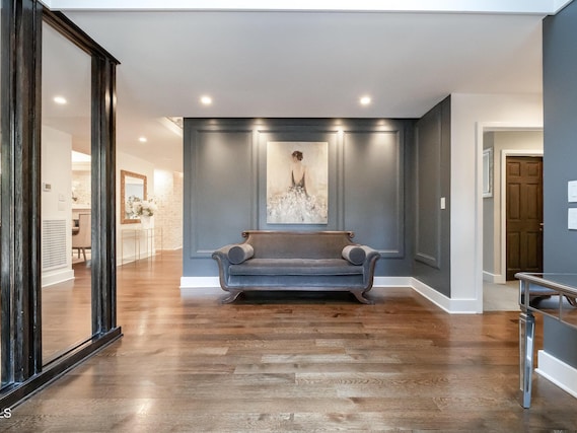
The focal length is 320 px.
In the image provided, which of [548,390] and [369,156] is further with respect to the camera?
[369,156]

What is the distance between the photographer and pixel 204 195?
14.7 ft

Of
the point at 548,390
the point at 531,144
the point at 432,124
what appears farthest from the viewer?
the point at 531,144

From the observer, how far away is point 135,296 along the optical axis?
4.07 metres

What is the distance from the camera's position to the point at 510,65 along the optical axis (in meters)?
2.65

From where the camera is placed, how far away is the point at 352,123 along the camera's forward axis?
441 centimetres

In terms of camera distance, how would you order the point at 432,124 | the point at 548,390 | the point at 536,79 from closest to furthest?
the point at 548,390 < the point at 536,79 < the point at 432,124

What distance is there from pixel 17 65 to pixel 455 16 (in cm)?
267

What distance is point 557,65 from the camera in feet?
6.33

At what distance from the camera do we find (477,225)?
3.31 m

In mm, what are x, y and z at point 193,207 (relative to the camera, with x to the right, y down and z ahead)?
(-1320, -127, 4470)

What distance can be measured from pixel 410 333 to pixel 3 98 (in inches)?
127

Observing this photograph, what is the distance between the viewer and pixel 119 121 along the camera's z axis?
4.56 metres

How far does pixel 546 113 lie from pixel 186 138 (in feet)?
13.0

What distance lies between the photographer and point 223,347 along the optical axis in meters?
2.45

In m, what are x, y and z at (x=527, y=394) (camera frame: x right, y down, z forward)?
(1.25, 0.93, 1.60)

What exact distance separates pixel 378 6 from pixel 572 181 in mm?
1590

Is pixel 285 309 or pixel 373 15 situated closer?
pixel 373 15

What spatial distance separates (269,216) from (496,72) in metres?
3.02

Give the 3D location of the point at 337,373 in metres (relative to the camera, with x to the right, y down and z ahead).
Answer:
(0.31, 1.00, 2.00)

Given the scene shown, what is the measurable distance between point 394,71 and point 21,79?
269 centimetres

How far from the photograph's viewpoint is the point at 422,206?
13.4ft

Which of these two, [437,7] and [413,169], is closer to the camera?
[437,7]
